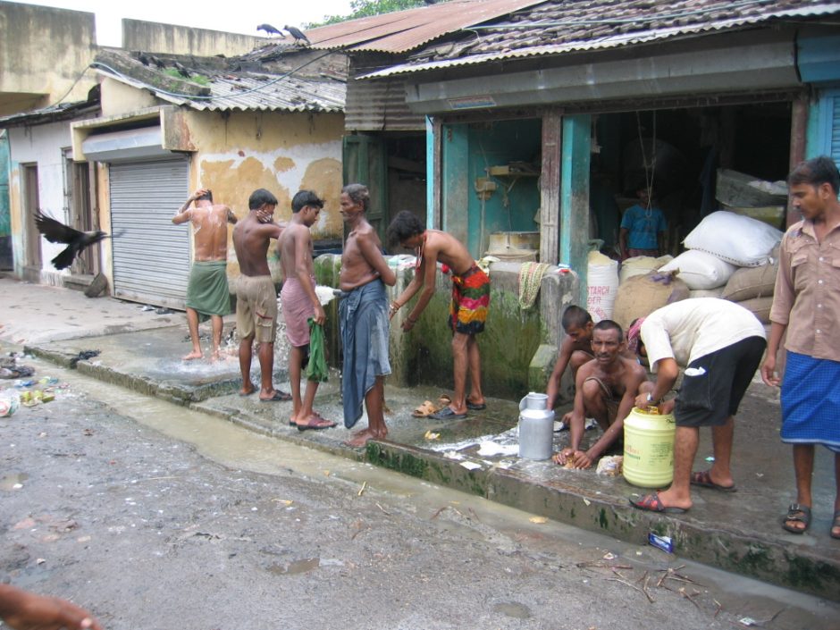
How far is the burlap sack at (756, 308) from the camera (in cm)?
660.2
